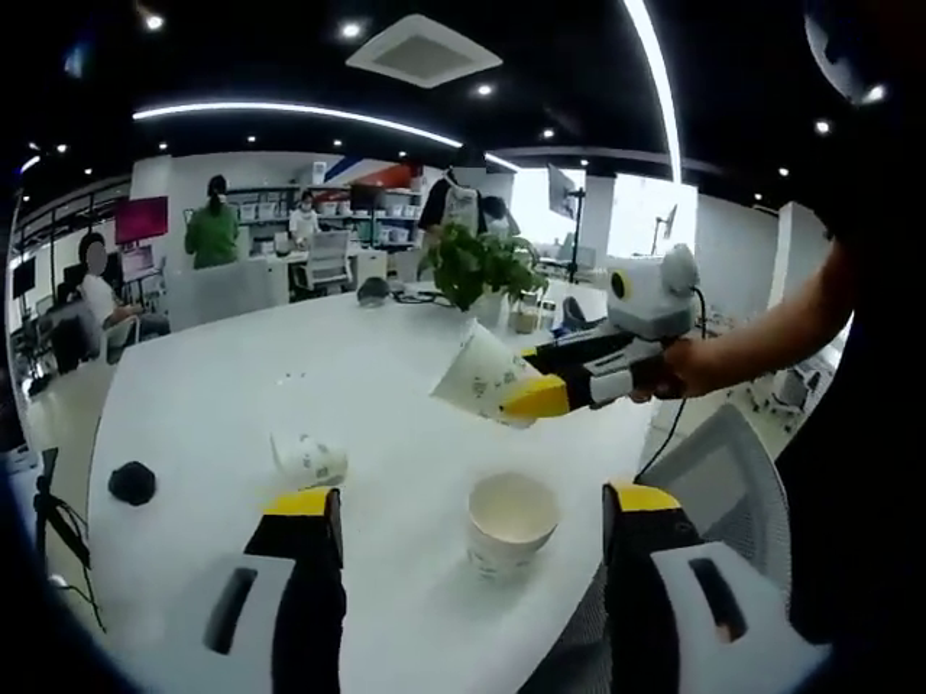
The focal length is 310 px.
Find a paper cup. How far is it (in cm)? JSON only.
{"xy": [486, 372], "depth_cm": 21.7}
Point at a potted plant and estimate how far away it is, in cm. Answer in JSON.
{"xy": [481, 268], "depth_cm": 82.0}
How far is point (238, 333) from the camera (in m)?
0.713
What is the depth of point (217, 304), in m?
0.790
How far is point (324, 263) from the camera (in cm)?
273.8
